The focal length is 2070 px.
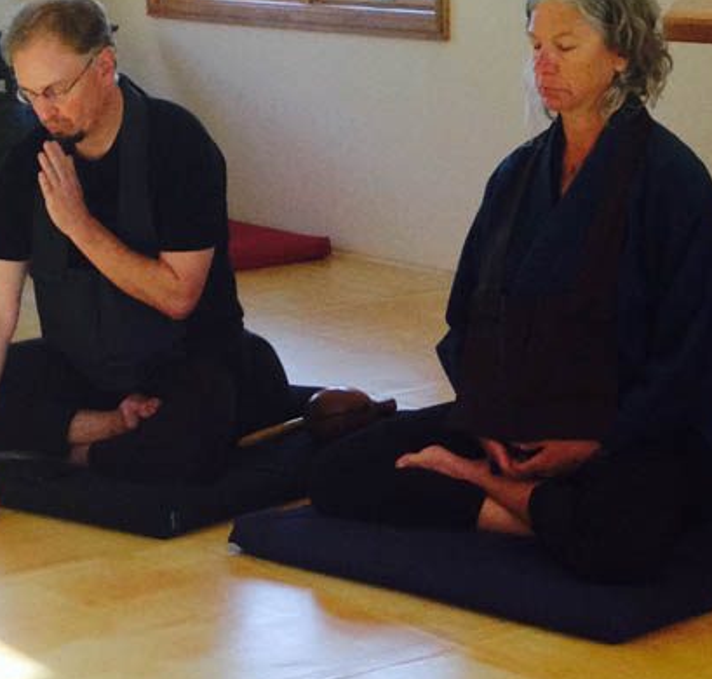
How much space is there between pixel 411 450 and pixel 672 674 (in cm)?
72

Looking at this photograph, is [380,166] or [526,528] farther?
[380,166]

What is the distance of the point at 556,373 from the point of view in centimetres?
323

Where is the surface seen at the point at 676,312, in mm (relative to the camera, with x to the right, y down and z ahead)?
(487, -41, 3173)

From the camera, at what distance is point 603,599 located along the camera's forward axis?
9.93 ft

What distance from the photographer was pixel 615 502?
308 cm

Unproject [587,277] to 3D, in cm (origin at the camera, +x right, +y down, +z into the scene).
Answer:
(36, -10, 322)

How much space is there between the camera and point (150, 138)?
12.0 feet

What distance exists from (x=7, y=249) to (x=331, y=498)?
0.79m

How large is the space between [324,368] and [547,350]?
1694mm

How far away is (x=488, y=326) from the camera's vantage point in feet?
10.9

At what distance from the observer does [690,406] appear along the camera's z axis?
317 cm

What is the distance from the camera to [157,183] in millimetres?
3632

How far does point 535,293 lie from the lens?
3265 mm

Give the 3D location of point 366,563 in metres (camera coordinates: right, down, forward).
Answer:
(0.02, 0.35, 3.26)

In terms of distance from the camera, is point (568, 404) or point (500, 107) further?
point (500, 107)

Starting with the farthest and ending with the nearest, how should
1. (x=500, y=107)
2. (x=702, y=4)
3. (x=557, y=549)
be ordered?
1. (x=500, y=107)
2. (x=702, y=4)
3. (x=557, y=549)

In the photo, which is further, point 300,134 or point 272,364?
point 300,134

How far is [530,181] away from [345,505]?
0.61 meters

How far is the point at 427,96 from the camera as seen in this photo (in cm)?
611

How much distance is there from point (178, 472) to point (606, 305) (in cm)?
87

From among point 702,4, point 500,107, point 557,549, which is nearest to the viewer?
point 557,549

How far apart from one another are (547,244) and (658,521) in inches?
18.9
